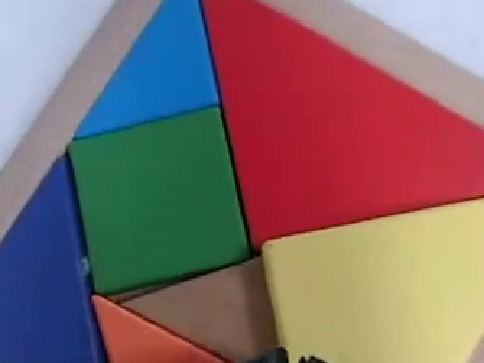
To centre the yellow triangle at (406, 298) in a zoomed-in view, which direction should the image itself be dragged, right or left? Left.
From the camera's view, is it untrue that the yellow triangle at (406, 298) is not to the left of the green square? No.
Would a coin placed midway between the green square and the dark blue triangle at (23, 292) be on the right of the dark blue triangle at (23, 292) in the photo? Yes.
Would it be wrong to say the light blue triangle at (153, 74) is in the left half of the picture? No.
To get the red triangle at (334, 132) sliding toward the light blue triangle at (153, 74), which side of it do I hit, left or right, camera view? Right.
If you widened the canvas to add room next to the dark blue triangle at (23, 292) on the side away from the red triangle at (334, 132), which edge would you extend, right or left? Left.
